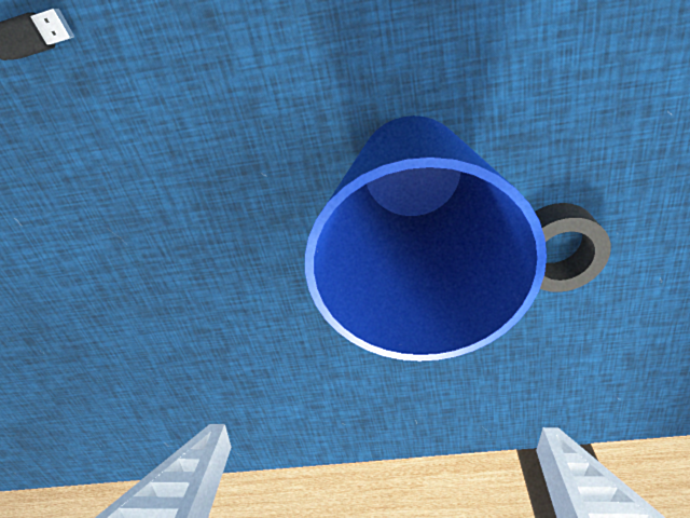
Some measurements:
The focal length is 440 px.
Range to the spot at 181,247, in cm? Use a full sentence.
From the lens, the spot at 181,247 is about 27.7 centimetres away.
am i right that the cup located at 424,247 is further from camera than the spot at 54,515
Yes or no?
No.
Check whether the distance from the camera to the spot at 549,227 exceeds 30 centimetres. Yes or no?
No.
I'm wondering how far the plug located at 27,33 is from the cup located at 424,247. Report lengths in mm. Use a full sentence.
The estimated distance from the plug located at 27,33 to the cup located at 424,247 is 208 millimetres.
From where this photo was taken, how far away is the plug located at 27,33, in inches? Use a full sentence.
Relative to the camera, the plug located at 27,33 sits at a depth of 8.3 inches.
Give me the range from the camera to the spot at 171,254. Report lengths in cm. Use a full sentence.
The distance between the lens and the spot at 171,254 is 28.0 centimetres.
